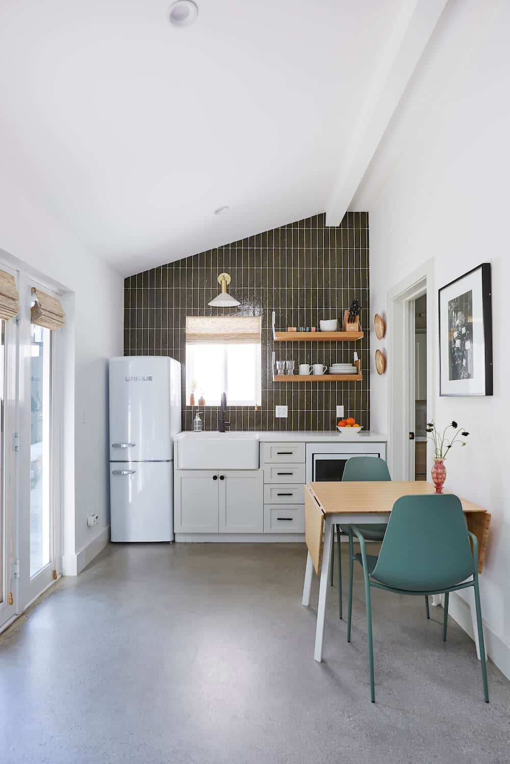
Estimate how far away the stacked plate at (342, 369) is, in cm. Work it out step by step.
Endpoints: (328, 369), (359, 369)
Physical size: about 29.3 cm
Apparent size = 359 - 328 = 31 px
Focal length: about 490 px
Distance from the camera = focal length * physical size / apparent size = 490 * 29.3 / 31 = 463.1 cm
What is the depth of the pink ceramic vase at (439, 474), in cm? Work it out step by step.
Endpoints: (438, 458), (438, 493)
Physical size: about 18.0 cm
Apparent size = 493 - 458 = 35 px
Distance from the camera = focal length * physical size / apparent size = 490 * 18.0 / 35 = 252.0 cm
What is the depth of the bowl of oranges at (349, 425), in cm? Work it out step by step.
Endpoints: (336, 427), (362, 427)
Physical size: about 22.5 cm
Apparent size = 362 - 336 = 26 px
Distance from the camera = focal length * physical size / apparent size = 490 * 22.5 / 26 = 424.0 cm
